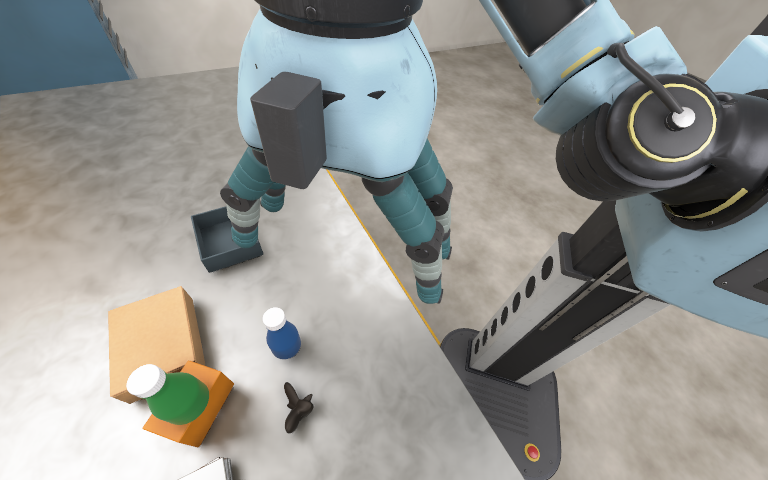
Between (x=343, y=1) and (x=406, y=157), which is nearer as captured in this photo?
(x=343, y=1)

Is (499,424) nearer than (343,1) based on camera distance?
No

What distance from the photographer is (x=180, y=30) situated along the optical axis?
7.833 feet

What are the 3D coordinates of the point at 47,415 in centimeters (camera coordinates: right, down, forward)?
(-54.4, 28.4, 49.9)

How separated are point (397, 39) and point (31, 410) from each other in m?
0.781

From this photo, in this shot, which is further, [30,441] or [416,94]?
[30,441]

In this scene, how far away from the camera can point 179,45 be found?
8.035 ft

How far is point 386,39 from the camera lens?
10.2 cm

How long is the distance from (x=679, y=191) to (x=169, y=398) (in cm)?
60.3

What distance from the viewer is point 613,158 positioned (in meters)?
0.248

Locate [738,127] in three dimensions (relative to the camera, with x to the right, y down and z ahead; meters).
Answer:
(0.259, -0.082, 0.225)

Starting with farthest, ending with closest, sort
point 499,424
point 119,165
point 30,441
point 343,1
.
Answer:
point 499,424, point 119,165, point 30,441, point 343,1

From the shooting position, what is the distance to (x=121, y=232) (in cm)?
73.1

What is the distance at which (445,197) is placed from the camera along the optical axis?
0.178 m

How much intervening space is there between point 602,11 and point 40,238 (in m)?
1.072

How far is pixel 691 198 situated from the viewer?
27.7 centimetres

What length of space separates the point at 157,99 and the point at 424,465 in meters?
1.360

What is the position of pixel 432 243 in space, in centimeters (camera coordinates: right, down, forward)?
(2.4, 0.2, 15.4)

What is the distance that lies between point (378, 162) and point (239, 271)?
2.180 ft

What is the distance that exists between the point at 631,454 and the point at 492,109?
2625 millimetres

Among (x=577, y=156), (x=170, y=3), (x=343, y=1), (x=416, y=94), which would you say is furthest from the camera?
(x=170, y=3)

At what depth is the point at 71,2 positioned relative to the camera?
1736mm

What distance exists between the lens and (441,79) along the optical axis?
315.6cm
